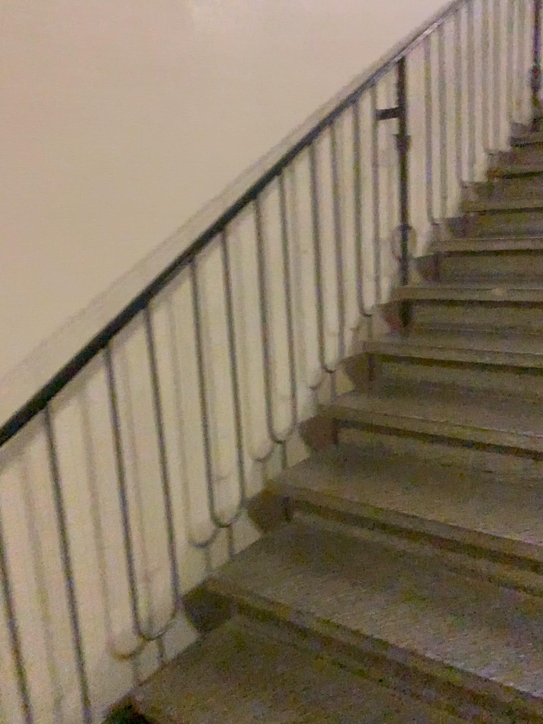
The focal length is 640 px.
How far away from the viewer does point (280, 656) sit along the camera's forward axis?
1.65 m

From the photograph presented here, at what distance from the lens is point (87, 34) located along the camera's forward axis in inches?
62.4

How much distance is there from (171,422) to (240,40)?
120 cm

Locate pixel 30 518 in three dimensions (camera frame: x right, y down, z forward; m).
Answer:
(-0.60, 0.39, 1.59)

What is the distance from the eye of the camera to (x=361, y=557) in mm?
1797

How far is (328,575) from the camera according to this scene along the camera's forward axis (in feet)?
5.70

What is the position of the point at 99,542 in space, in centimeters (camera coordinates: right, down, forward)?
(-48, 50, 178)

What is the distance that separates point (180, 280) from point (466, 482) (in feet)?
3.39

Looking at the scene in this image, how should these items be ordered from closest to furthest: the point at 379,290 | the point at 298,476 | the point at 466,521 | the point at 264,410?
the point at 466,521, the point at 298,476, the point at 264,410, the point at 379,290

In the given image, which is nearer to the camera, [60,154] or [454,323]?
[60,154]

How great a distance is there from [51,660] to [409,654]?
92cm

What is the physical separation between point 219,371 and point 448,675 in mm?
1078

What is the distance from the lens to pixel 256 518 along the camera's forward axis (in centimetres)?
214

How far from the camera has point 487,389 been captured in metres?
2.18

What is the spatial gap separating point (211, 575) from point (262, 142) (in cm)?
141

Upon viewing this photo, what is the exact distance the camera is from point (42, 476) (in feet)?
5.23

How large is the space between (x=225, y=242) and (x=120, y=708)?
1.38m

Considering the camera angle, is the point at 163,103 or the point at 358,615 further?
the point at 163,103

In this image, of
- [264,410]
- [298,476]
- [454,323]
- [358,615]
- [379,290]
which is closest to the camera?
[358,615]

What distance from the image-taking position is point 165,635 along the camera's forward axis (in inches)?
74.4

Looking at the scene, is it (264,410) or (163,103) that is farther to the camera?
(264,410)

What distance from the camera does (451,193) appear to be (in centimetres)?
319

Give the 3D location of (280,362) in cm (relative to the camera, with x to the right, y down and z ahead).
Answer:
(3, 0, 230)
